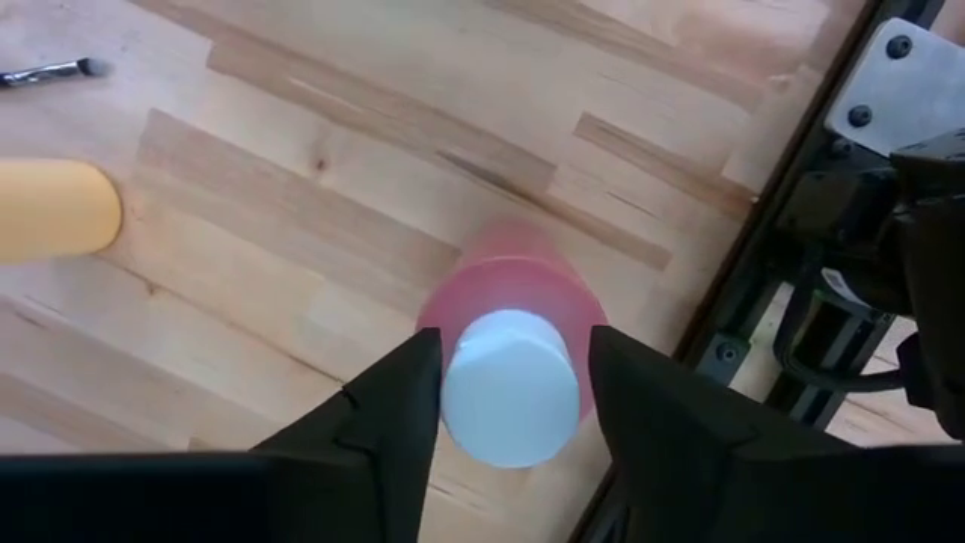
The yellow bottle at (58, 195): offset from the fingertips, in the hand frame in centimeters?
20.8 to the left; 0.8 up; 12.7 forward

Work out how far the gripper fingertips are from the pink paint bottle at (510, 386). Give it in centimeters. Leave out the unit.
1.7

